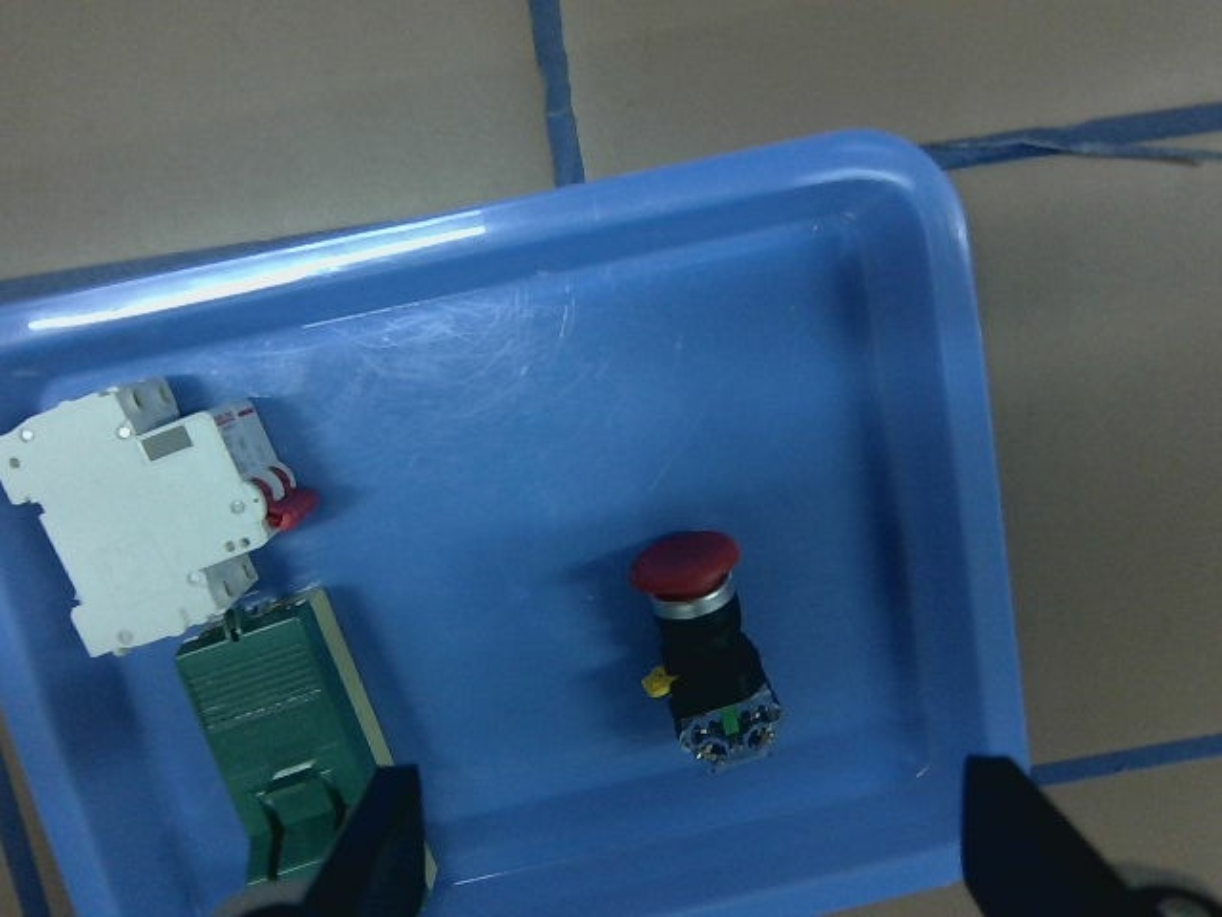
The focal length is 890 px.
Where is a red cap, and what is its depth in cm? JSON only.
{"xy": [680, 568], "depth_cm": 29.2}
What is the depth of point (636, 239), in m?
0.287
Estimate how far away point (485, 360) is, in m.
0.303
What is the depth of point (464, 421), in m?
0.306
